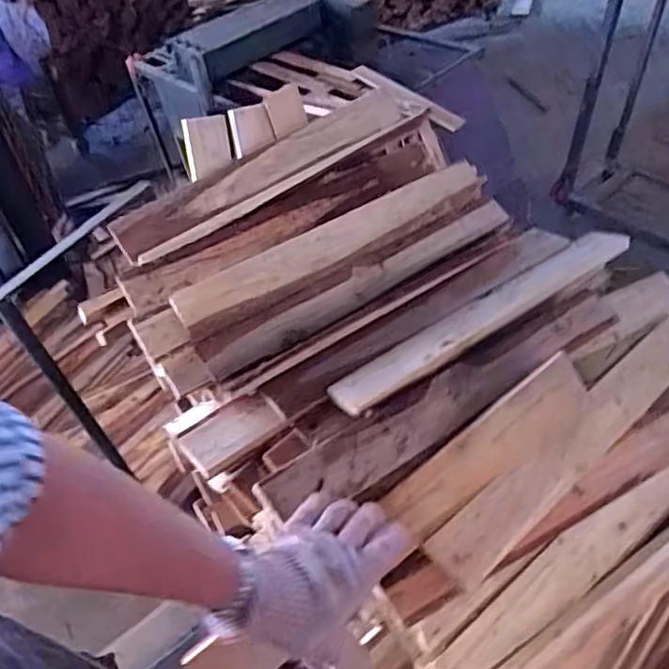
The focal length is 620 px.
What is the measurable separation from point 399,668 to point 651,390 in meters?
0.471

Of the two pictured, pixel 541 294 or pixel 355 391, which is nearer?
pixel 355 391

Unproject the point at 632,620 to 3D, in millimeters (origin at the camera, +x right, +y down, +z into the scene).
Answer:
(342, 328, 705)

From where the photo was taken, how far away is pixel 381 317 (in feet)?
2.488

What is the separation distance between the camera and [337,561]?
0.481 m

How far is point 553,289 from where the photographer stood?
789mm

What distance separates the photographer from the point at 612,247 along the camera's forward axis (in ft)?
2.714

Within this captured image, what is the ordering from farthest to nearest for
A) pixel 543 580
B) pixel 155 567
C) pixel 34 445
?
pixel 543 580 > pixel 155 567 > pixel 34 445

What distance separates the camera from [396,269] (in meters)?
0.833

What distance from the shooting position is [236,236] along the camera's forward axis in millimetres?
835

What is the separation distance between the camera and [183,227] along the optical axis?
836mm

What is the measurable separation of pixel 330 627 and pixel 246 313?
1.310 ft

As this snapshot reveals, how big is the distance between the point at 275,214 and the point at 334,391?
0.310 m

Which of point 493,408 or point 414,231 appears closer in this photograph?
point 493,408

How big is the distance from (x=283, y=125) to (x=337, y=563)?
2.081ft

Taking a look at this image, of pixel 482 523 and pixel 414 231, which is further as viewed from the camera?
pixel 414 231

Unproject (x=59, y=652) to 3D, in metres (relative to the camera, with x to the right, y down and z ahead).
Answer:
(-0.237, 0.274, 0.531)

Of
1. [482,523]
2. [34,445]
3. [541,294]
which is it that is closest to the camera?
[34,445]

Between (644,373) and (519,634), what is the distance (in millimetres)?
349

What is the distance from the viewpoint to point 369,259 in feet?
2.700

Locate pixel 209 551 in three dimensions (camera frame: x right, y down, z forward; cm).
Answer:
(-8.5, 14.6, 41.6)

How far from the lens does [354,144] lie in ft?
3.047

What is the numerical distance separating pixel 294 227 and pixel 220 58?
1954 mm
